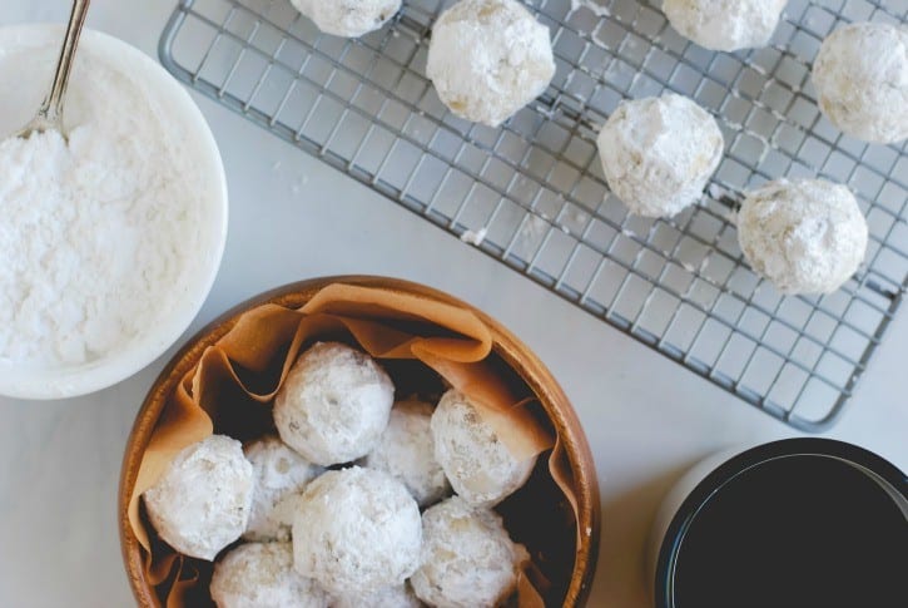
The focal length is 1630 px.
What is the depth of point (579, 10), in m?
0.501
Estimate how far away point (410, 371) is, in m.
0.499
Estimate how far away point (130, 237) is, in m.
0.481
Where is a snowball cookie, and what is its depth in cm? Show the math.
Pixel: (357, 532)
Edges: (293, 537), (421, 527)
Size in pixels = sqrt((421 - 293)**2 + (537 - 527)**2) = 128 px
Physical size ~ 3.6 cm
Depth = focal length * physical size / size in pixels = 1630 * 3.6 / 128 = 45.8 cm
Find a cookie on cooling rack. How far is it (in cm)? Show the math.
Pixel: (803, 235)
Edges: (738, 216), (866, 251)
Size in pixels = sqrt((866 - 738)**2 + (251 - 216)**2) = 133 px
Physical size ~ 3.8 cm
Depth = focal length * physical size / size in pixels = 1630 * 3.8 / 133 = 46.6 cm
